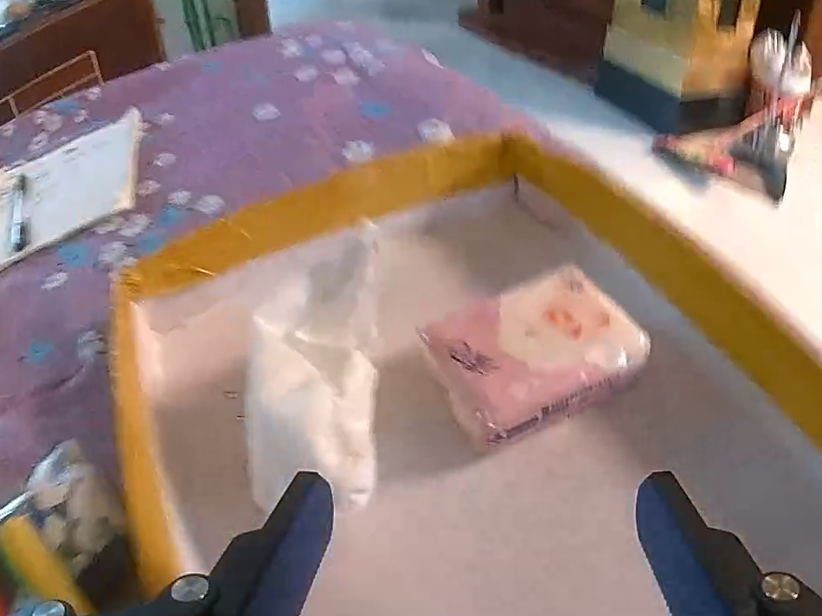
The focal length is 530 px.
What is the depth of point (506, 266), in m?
0.265
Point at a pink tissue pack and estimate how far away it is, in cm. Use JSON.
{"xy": [531, 354], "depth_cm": 19.6}
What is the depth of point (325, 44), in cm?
51.0
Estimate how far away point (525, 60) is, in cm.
242.9
